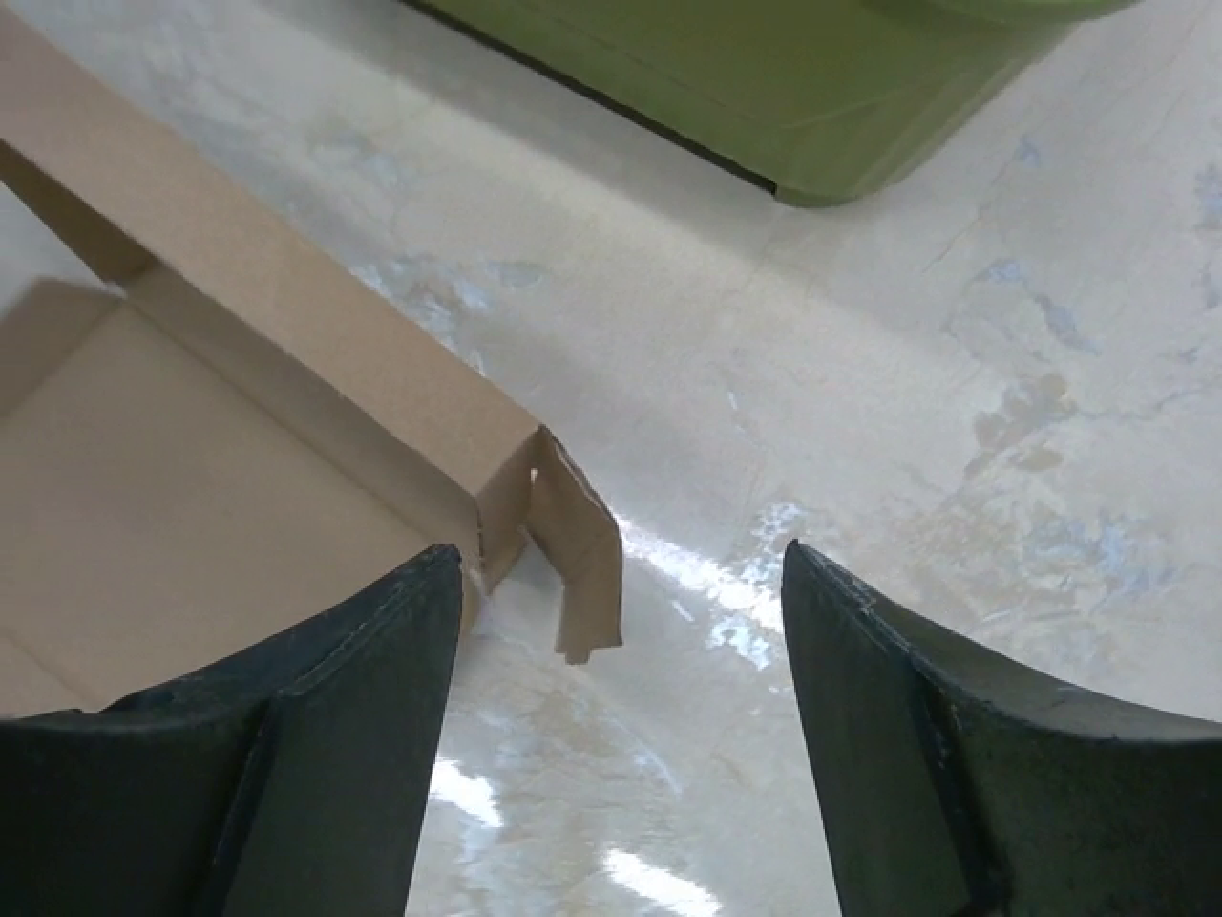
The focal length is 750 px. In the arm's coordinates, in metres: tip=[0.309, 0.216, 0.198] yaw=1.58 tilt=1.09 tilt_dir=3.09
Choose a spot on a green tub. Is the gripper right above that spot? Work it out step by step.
Green tub: at (825, 96)
Spot straight below the gripper: (576, 598)
Gap right in the image ≈ 0.084 m
Gap up in the image ≈ 0.178 m
Image right, in the arm's axes = (cos(yaw), sin(yaw)) = (cos(1.58), sin(1.58)) = (-0.009, 1.000)
Image up, in the arm's axes = (-sin(yaw), cos(yaw)) = (-1.000, -0.009)
Move = gap right × image right + gap up × image up = 0.084 × (-0.009, 1.000) + 0.178 × (-1.000, -0.009) = (-0.179, 0.082) m
Target = tip + move = (0.309, 0.216) + (-0.179, 0.082) = (0.130, 0.298) m
Length of the move = √((-0.179)² + 0.082²) = 0.197 m
Lined up (within 0.02 m)? 0.197 ≥ 0.02, so no
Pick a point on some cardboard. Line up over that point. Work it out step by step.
Cardboard: at (239, 438)
Spot straight below the gripper: (576, 598)
Gap right in the image ≈ -0.145 m
Gap up in the image ≈ 0.066 m
Image right, in the arm's axes = (cos(yaw), sin(yaw)) = (cos(1.58), sin(1.58)) = (-0.009, 1.000)
Image up, in the arm's axes = (-sin(yaw), cos(yaw)) = (-1.000, -0.009)
Move = gap right × image right + gap up × image up = -0.145 × (-0.009, 1.000) + 0.066 × (-1.000, -0.009) = (-0.065, -0.146) m
Target = tip + move = (0.309, 0.216) + (-0.065, -0.146) = (0.244, 0.070) m
Length of the move = √((-0.065)² + (-0.146)²) = 0.160 m
Already lined up (within 0.02 m)? 0.160 ≥ 0.02, so no
